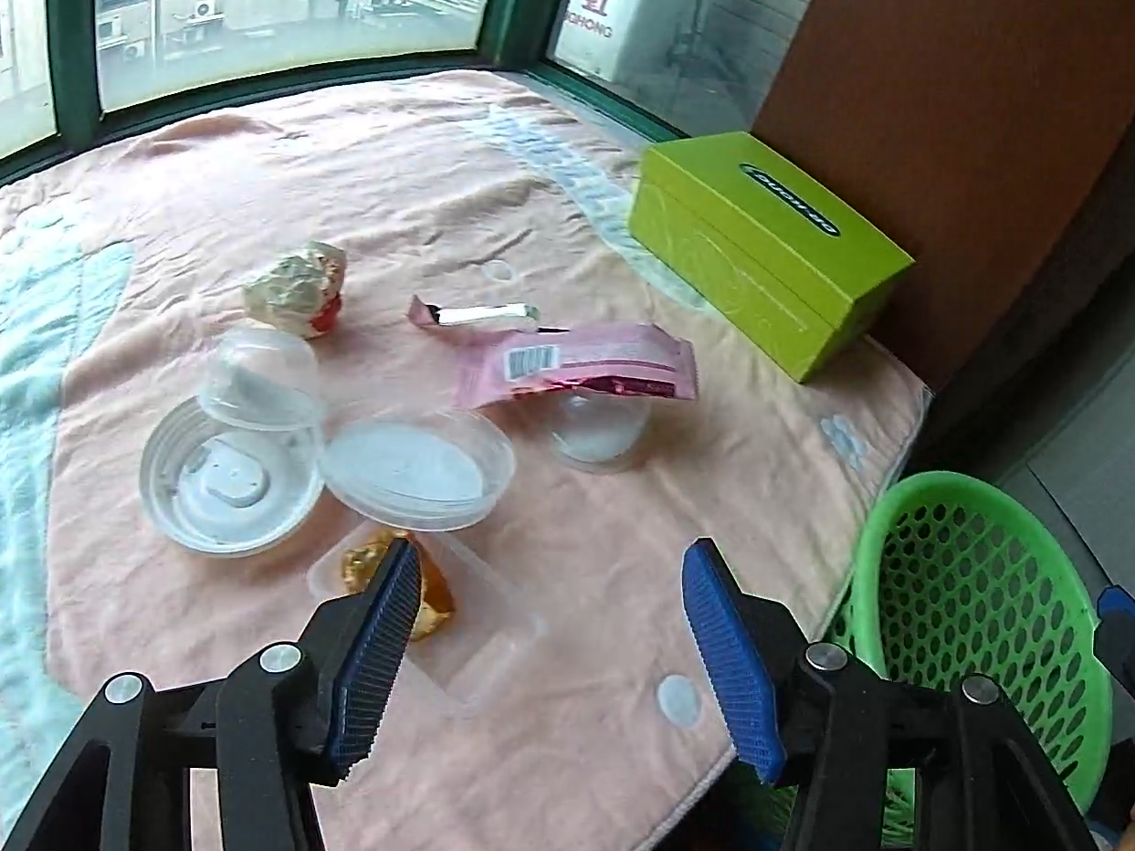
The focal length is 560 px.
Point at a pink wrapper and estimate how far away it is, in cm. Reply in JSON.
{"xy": [612, 358], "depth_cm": 29.2}
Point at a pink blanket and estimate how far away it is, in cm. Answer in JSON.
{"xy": [475, 835], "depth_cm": 17.0}
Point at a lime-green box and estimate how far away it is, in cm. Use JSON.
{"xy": [774, 250], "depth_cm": 36.3}
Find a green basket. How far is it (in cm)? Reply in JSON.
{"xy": [961, 584], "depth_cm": 35.1}
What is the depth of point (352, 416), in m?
0.29
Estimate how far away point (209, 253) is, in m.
0.34
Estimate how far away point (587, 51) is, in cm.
92.4
